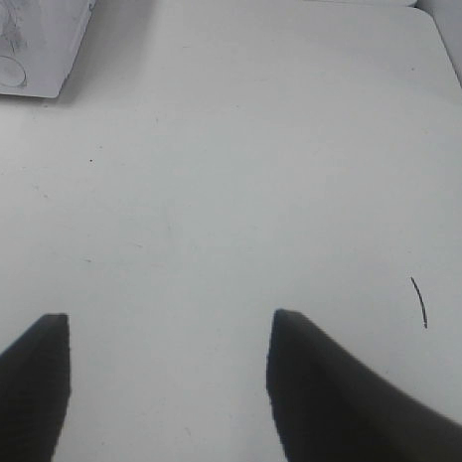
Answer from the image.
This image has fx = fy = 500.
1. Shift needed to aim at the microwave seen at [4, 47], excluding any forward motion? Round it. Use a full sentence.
The horizontal and vertical correction to target the microwave is 14cm to the left and 6cm up.
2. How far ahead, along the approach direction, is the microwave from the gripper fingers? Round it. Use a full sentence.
The fingertips would draw even with the microwave after a forward move of 38cm.
